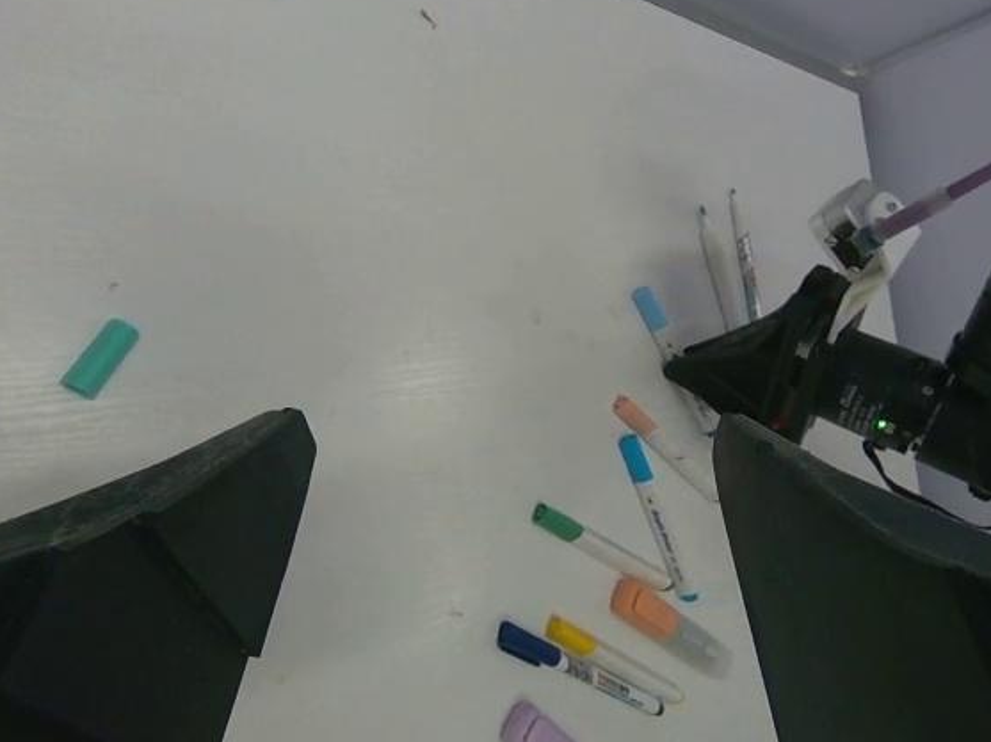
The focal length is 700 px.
With image rows numbered from the top starting at zero, is the row number of the light-blue pen cap located at (643, 298) smaller than that of the white pen located at (636, 459)?
A. yes
B. no
A

Suppose you tipped the photo onto its side so its top edge faced right. Which of the light-blue pen cap located at (643, 298) or the lime-ended pen located at (561, 525) would sit nearer the left edge?
A. the lime-ended pen
B. the light-blue pen cap
A

